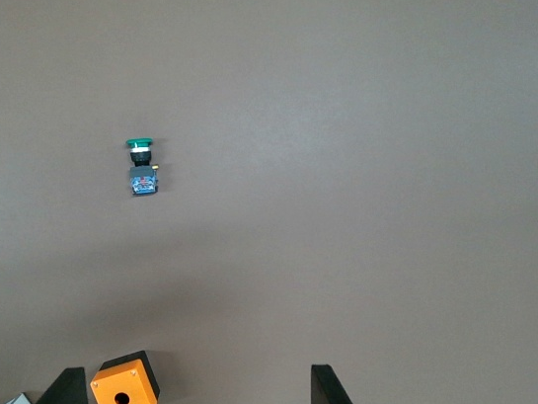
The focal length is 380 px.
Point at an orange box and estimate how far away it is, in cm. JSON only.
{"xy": [126, 390], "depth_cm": 55.6}
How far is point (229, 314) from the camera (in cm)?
60.0
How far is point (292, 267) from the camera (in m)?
0.59
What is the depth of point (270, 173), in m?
0.57
